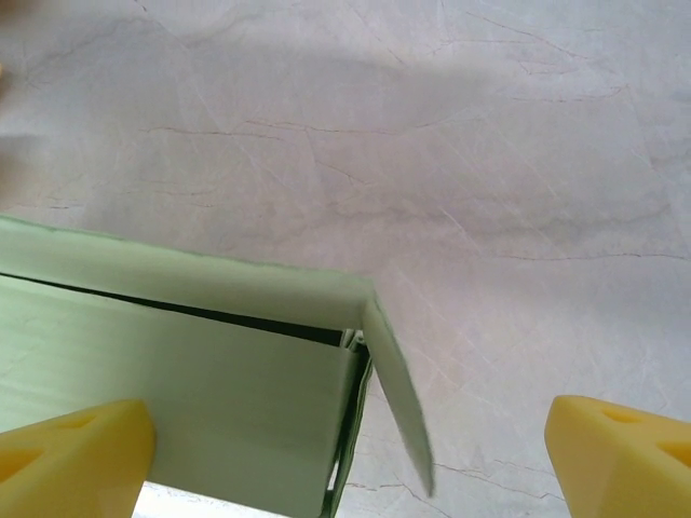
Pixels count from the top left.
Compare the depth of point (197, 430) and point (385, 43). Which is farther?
point (385, 43)
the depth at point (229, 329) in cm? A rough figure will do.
9 cm
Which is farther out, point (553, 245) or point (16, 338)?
point (553, 245)
